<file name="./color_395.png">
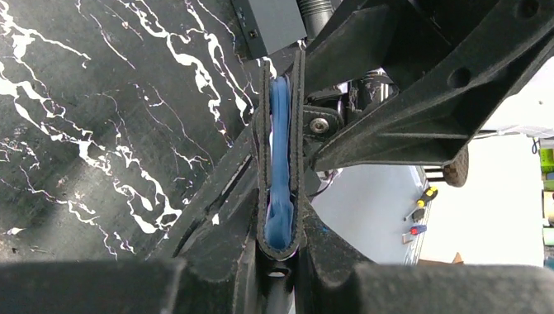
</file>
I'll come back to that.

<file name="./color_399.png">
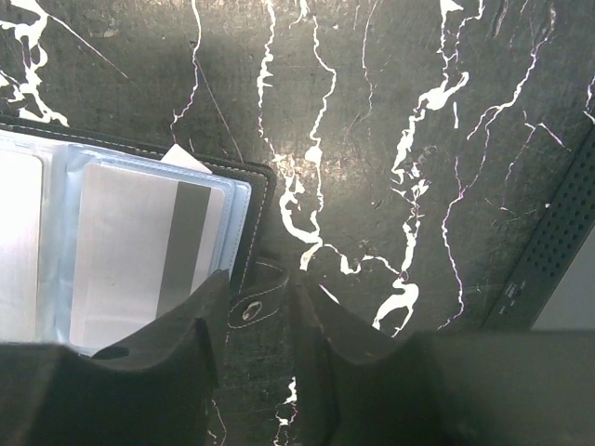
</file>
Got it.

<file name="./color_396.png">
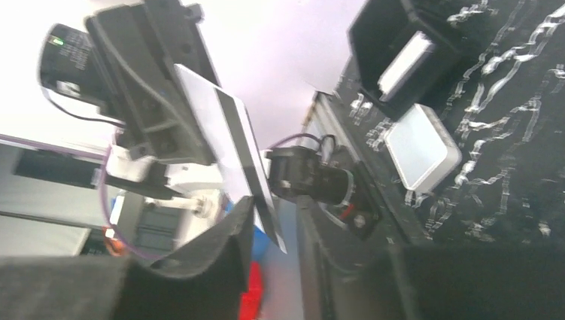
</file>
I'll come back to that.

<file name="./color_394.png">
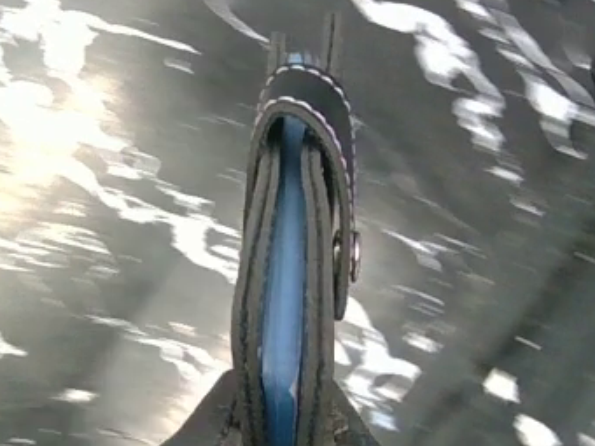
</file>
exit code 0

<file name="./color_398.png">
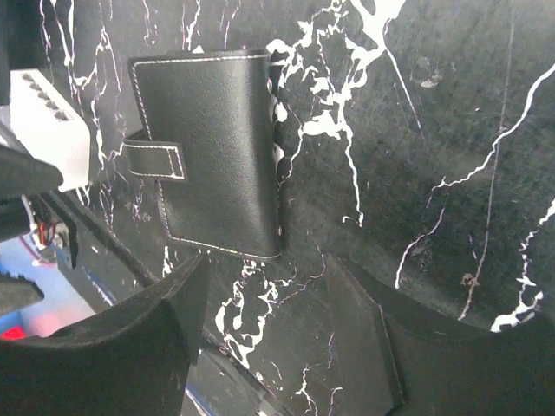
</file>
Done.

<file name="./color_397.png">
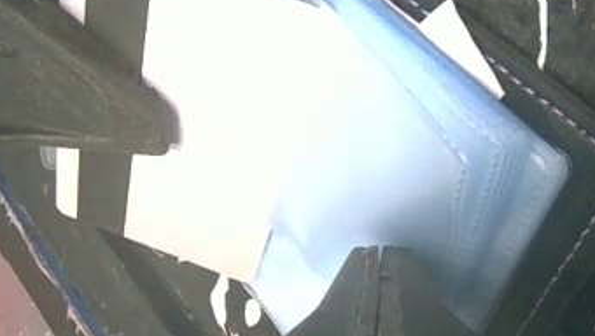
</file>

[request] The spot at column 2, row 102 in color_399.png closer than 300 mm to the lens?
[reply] Yes.
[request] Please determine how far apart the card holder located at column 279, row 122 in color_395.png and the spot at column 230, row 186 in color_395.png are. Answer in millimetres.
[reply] 310 mm.
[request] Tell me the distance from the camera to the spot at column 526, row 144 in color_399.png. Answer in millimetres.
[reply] 192 mm.
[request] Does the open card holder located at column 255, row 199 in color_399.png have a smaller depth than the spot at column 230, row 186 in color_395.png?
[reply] Yes.
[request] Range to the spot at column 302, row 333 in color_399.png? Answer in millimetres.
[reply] 97 mm.
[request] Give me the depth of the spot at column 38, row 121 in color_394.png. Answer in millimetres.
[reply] 282 mm.
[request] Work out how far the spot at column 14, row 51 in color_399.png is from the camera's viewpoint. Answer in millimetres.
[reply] 133 mm.
